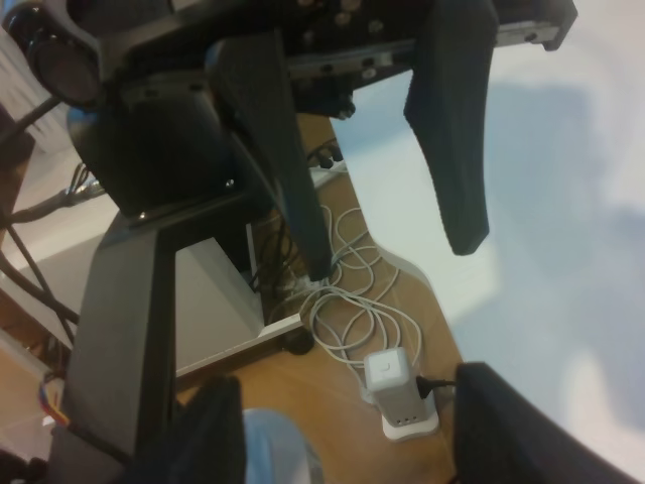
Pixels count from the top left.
The z-distance from the camera to the spot at pixel [347, 246] is 1291 millimeters.
Looking at the spot at pixel [225, 358] and the spot at pixel [99, 153], the one further back is the spot at pixel [225, 358].
The estimated depth of the spot at pixel [520, 183] from the camera is 417 millimeters.
The distance from the camera to the spot at pixel [377, 347] comes out to 1084 millimeters.
